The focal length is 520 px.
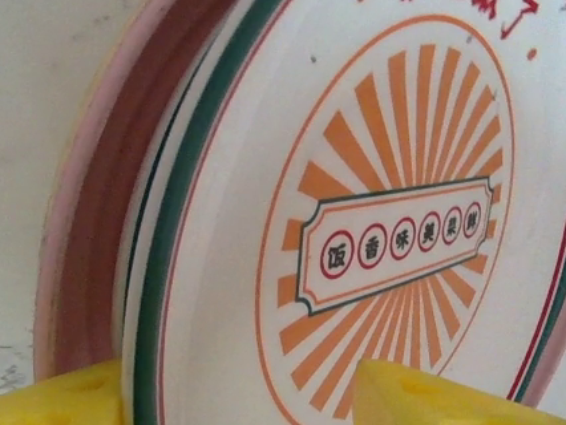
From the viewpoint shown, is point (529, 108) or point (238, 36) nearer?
point (238, 36)

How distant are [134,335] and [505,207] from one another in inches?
5.24

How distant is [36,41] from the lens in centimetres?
10.6

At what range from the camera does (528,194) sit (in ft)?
0.583

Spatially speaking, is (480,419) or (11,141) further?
(11,141)

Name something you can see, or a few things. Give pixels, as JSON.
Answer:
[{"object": "pink plate", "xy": [89, 239]}]

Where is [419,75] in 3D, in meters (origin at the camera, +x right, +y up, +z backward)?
(0.032, 0.032, -0.126)

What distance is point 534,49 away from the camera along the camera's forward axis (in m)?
0.153

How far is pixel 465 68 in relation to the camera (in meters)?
0.137

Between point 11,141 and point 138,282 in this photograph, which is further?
point 11,141

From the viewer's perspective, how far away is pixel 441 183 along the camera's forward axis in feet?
0.481

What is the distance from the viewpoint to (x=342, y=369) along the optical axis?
0.444 ft

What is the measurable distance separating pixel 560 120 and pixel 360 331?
0.321 feet

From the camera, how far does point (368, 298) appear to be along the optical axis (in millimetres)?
136

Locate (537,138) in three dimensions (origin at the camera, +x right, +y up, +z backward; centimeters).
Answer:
(8.0, 2.3, -17.0)

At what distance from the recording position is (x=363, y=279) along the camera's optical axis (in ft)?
0.434
